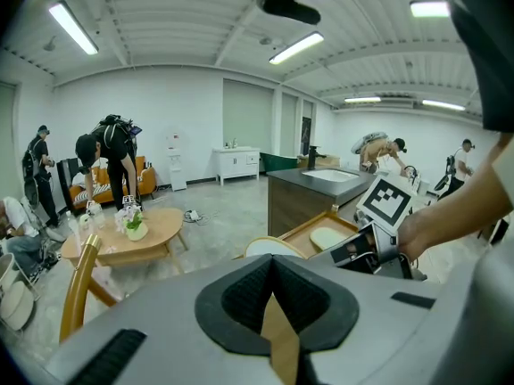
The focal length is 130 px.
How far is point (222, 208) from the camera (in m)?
1.898
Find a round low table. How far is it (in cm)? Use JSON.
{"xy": [161, 225], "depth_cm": 70.6}
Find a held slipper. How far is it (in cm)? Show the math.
Location: (269, 248)
Edges: (247, 246), (295, 247)
Size in pixels = sqrt((295 - 247)^2 + (247 - 246)^2) = 48 px
True size: about 9.1 cm
Distance from the camera = focal length * true size / size in pixels = 130 * 9.1 / 48 = 24.6 cm
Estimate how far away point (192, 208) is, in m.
1.801
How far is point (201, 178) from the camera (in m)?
2.916
